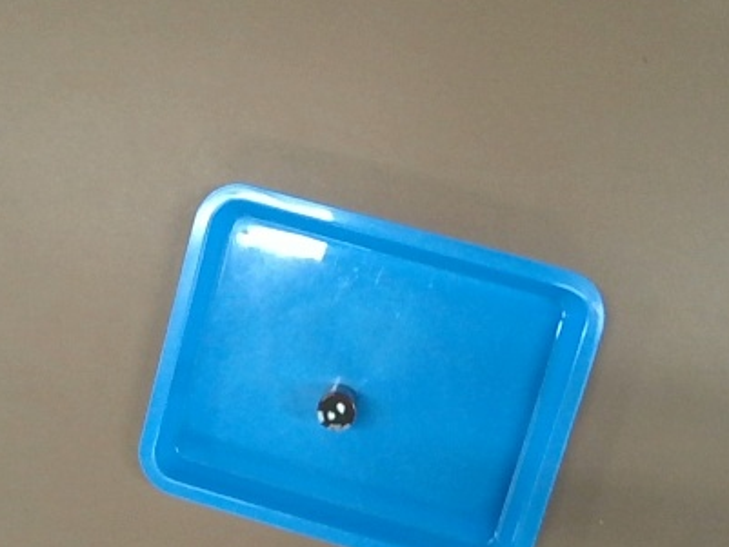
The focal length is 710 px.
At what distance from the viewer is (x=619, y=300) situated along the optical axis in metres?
0.593

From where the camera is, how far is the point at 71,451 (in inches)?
23.49

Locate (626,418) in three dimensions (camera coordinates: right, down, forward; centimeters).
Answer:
(21.8, 12.2, 59.2)

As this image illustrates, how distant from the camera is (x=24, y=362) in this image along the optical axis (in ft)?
1.960

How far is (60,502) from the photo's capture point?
0.597 metres

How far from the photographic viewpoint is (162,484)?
0.568 meters

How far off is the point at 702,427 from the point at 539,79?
317 mm

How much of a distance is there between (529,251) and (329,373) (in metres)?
0.194

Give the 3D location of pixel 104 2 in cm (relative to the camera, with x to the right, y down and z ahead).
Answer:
(-21.8, -22.6, 59.8)

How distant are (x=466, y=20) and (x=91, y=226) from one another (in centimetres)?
35.4

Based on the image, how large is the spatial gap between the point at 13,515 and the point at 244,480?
0.711ft

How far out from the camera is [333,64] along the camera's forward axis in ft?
1.956

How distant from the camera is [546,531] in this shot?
23.32 inches

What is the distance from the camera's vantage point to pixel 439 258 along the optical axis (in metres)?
0.577

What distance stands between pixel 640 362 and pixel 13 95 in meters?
0.575

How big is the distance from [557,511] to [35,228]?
51.0 cm

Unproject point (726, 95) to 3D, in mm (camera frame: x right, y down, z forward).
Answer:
(286, -140, 593)

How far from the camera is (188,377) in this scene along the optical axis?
58.8 centimetres
